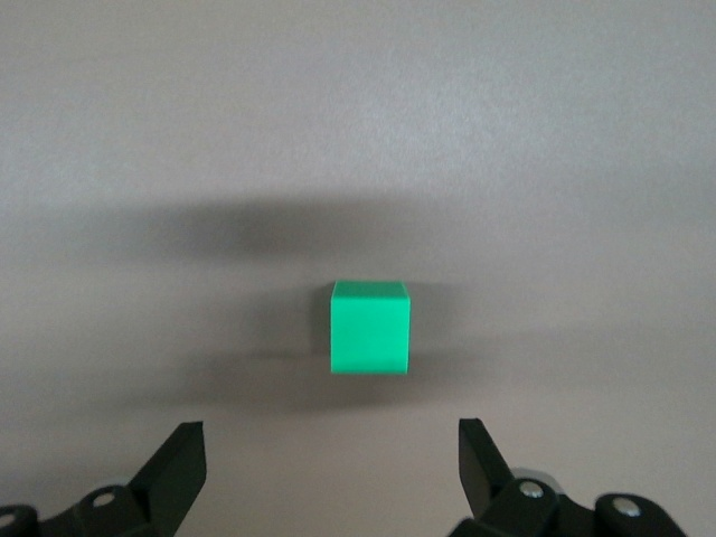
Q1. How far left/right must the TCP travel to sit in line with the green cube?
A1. right: 1.5cm

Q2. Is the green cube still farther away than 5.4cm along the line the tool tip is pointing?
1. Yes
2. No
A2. 2

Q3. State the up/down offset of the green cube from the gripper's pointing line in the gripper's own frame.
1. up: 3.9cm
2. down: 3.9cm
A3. 1

